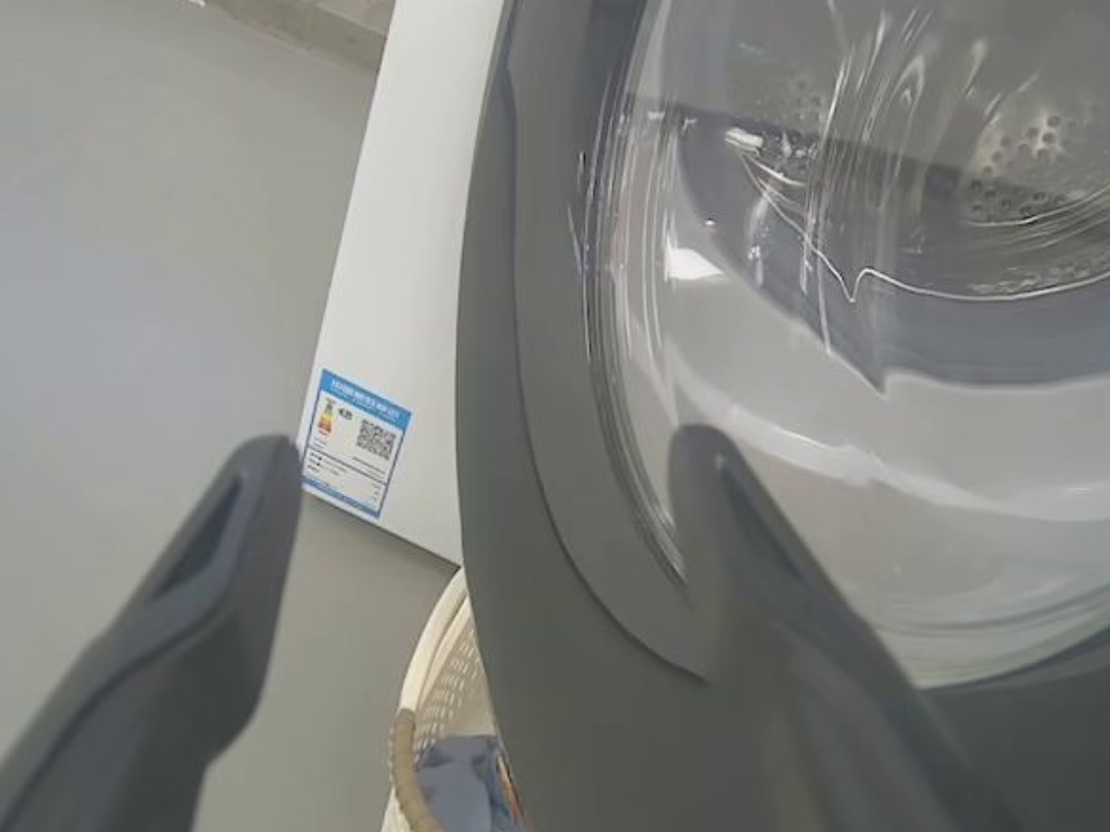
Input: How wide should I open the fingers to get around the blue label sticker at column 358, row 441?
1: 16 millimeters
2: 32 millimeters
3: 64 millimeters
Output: 3
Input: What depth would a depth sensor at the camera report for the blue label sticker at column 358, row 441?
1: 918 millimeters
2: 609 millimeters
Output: 2
